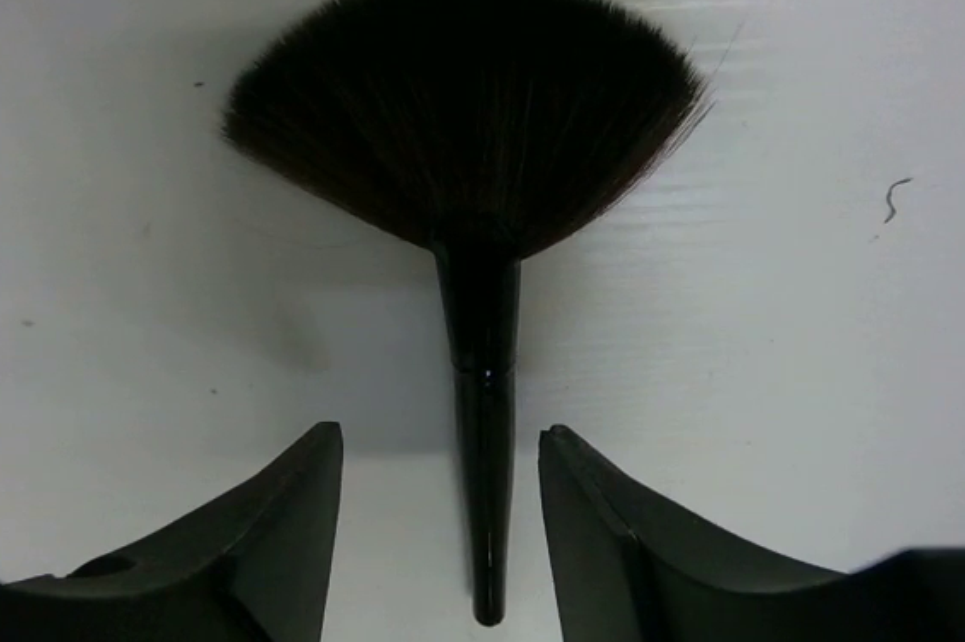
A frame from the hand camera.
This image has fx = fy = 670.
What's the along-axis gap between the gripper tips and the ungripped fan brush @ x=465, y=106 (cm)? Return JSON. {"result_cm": 2.1}
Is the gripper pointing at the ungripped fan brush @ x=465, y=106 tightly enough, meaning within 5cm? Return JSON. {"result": false}
